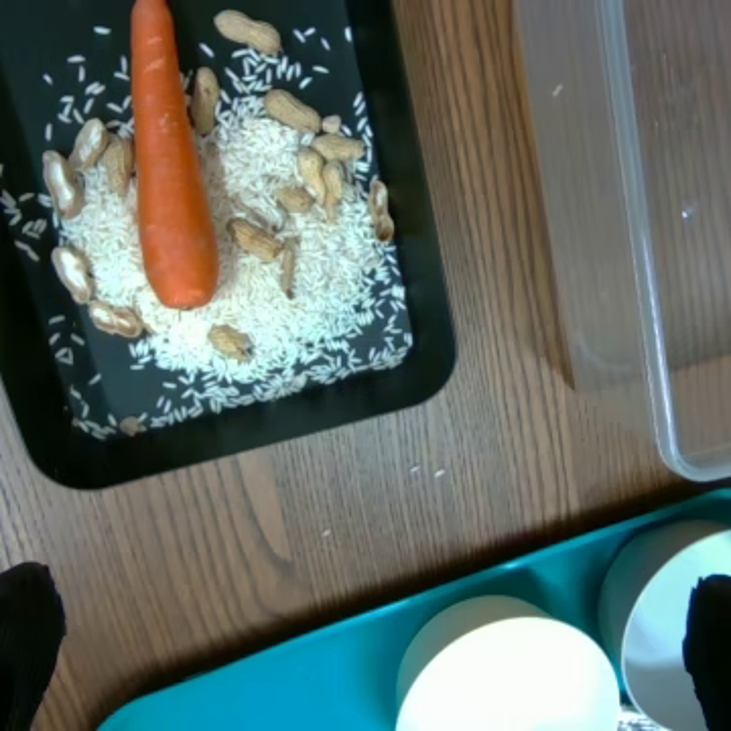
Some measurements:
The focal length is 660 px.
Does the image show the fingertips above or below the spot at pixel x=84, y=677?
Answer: above
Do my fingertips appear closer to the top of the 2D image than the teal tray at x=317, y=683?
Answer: yes
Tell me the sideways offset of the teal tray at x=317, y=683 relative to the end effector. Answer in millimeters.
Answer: left 31 millimetres
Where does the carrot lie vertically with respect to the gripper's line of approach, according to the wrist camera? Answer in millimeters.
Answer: up 4 millimetres
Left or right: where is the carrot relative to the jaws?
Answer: left
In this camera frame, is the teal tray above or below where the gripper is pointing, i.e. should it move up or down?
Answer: down
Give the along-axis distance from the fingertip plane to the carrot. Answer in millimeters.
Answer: 194 millimetres
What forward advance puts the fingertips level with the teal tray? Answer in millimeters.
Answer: 172 millimetres
